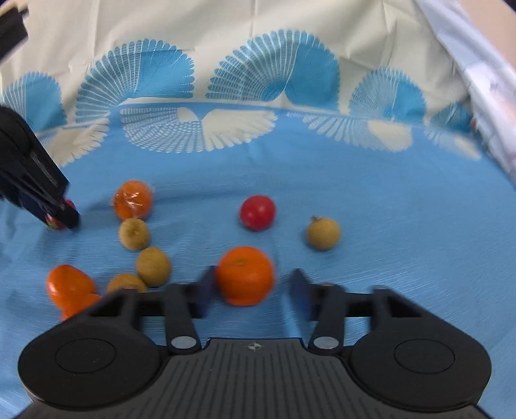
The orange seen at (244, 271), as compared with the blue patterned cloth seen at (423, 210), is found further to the left in the image.
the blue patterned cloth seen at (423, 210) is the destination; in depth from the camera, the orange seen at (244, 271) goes farther
